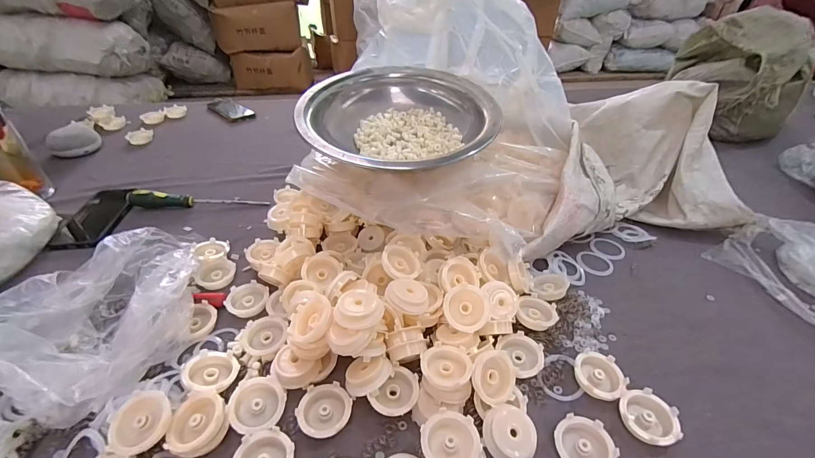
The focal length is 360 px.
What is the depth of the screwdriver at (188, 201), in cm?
67.0
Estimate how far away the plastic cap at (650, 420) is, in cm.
37.2
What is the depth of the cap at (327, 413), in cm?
37.8
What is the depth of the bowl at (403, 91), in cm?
57.8
